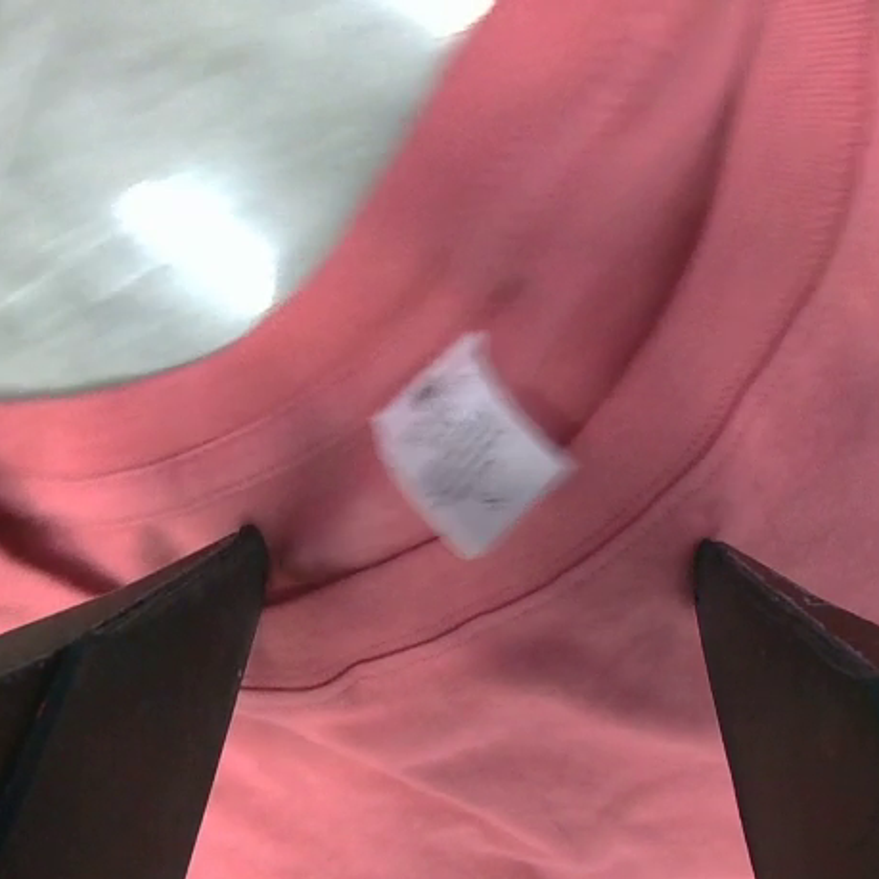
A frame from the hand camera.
Question: After a 0.068 m push forward along its pointing axis, is the end effector still shy of the salmon-red t-shirt located at 780,253?
Answer: Nope.

Question: sideways move needed to align with the salmon-red t-shirt located at 780,253? Answer in a sentence.
Answer: The off-center distance of the salmon-red t-shirt located at 780,253 from the gripper centerline is 0.052 m right.

